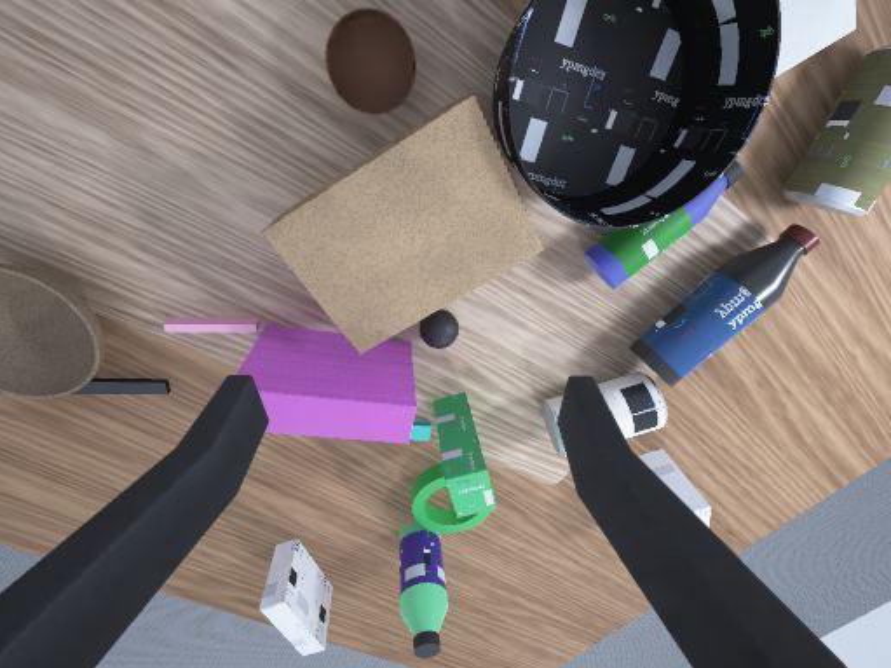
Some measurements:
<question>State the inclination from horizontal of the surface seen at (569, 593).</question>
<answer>Approx. 0 degrees</answer>
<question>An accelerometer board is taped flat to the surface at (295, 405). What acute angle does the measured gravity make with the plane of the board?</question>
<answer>Approx. 89 degrees</answer>
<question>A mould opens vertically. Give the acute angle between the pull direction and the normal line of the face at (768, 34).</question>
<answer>Approx. 86 degrees</answer>
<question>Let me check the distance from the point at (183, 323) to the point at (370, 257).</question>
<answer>Approx. 20.7 centimetres</answer>
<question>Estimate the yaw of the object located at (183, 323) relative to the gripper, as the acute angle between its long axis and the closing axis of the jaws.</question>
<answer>Approx. 3 degrees</answer>
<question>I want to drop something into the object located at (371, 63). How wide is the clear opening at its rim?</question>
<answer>Approx. 6.3 centimetres</answer>
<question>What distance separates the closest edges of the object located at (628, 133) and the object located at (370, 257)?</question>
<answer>Approx. 0.7 centimetres</answer>
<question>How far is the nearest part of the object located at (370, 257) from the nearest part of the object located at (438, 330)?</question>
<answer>Approx. 2.3 centimetres</answer>
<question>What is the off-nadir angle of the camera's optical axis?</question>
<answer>Approx. 28 degrees</answer>
